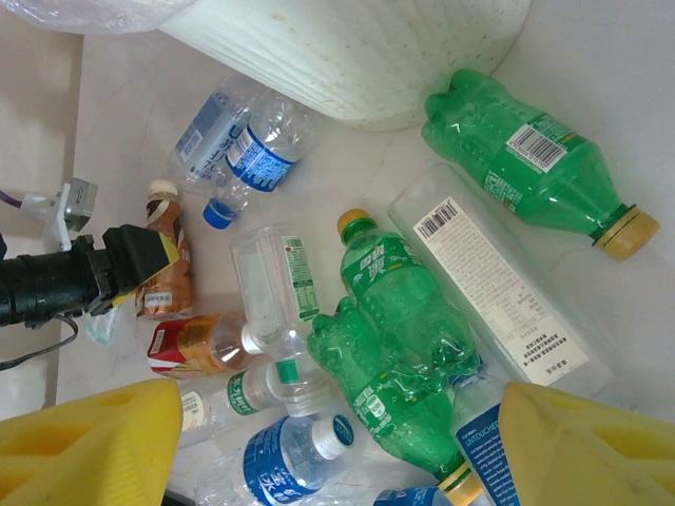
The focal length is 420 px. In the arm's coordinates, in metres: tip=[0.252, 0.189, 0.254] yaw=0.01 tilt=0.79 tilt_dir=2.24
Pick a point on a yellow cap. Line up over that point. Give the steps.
Yellow cap: pixel (629, 234)
Where the gripper would land: (498, 342)
Error right in the picture ≈ 0.070 m
Error up in the picture ≈ 0.061 m
Picture right, in the arm's axes = (cos(yaw), sin(yaw)) = (cos(0.01), sin(0.01)) = (1.000, 0.010)
Picture up, in the arm's axes = (-sin(yaw), cos(yaw)) = (-0.010, 1.000)
Move = error right × picture right + error up × picture up = 0.070 × (1.000, 0.010) + 0.061 × (-0.010, 1.000) = (0.069, 0.062) m
Target = tip + move = (0.252, 0.189) + (0.069, 0.062) = (0.321, 0.251) m
Length of the move = √(0.069² + 0.062²) = 0.093 m
Lined up before moving (within 0.02 m)? 0.093 ≥ 0.02, so no
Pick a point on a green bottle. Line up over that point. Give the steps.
Green bottle: pixel (546, 173)
Where the gripper would land: (498, 342)
Error right in the picture ≈ 0.032 m
Error up in the picture ≈ 0.099 m
Picture right, in the arm's axes = (cos(yaw), sin(yaw)) = (cos(0.01), sin(0.01)) = (1.000, 0.010)
Picture up, in the arm's axes = (-sin(yaw), cos(yaw)) = (-0.010, 1.000)
Move = error right × picture right + error up × picture up = 0.032 × (1.000, 0.010) + 0.099 × (-0.010, 1.000) = (0.031, 0.099) m
Target = tip + move = (0.252, 0.189) + (0.031, 0.099) = (0.283, 0.288) m
Length of the move = √(0.031² + 0.099²) = 0.104 m
Lined up before moving (within 0.02 m)? 0.104 ≥ 0.02, so no
